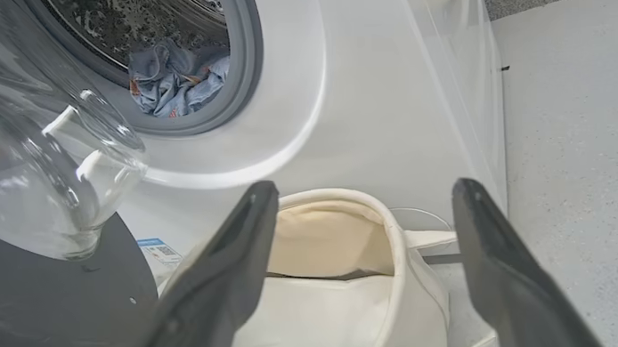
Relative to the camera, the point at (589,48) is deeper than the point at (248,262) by 724 millimeters.
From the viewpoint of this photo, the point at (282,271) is 644 millimeters away.
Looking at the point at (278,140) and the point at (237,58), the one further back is the point at (278,140).
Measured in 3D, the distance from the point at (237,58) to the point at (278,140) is 120 millimeters.
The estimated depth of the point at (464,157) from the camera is 475 millimeters.
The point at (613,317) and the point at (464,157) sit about 271 millimeters from each other.
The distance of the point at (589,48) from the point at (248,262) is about 963 millimeters.
